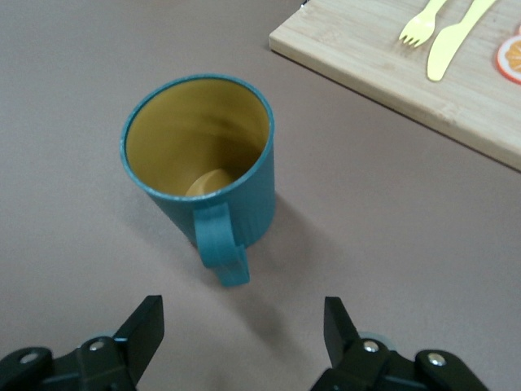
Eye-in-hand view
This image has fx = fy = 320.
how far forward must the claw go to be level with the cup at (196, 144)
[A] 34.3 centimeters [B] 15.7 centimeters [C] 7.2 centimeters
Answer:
C
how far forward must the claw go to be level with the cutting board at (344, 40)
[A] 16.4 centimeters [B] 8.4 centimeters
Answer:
A
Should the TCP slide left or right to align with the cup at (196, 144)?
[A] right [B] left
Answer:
B
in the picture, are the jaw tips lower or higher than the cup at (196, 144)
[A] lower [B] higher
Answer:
A
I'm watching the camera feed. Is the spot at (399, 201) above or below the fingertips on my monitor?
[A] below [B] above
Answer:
B
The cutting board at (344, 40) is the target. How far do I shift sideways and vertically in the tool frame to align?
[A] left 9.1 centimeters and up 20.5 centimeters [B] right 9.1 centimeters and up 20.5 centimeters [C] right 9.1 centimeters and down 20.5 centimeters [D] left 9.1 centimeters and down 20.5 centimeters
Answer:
B
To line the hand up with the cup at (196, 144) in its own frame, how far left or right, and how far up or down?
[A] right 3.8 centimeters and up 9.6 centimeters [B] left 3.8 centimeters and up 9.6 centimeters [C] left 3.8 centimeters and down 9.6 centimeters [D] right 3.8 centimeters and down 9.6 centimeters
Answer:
B
